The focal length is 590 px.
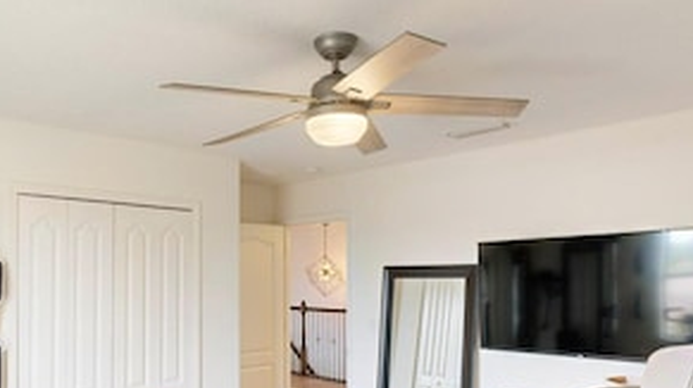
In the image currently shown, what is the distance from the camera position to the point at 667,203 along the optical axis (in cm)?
366

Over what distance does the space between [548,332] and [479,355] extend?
577 mm

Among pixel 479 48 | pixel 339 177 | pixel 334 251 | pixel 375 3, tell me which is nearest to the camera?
pixel 375 3

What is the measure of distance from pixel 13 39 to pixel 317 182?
3421mm

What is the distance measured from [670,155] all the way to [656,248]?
54 centimetres

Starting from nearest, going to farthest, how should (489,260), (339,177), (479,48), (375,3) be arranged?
1. (375,3)
2. (479,48)
3. (489,260)
4. (339,177)

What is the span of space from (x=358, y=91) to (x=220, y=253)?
2.46 meters

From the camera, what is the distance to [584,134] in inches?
158

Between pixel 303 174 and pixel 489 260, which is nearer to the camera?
pixel 489 260

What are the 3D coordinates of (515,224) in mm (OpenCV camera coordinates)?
(1098, 239, 4199)

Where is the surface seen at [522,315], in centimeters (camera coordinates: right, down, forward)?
(111, 81, 398)

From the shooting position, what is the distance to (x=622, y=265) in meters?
3.63

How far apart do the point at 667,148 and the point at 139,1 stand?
302 centimetres

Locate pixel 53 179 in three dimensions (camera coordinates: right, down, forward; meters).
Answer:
(-1.78, -0.09, 3.37)

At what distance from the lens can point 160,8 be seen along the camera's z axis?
2.04m

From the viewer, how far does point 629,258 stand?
3.61 metres

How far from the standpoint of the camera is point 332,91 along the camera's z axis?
7.15 feet

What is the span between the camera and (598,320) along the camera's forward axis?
3.67 metres

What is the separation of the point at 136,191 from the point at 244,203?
186 cm

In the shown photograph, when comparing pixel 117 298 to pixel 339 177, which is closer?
pixel 117 298

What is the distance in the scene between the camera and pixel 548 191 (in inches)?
161

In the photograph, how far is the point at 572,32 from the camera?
2.47 meters
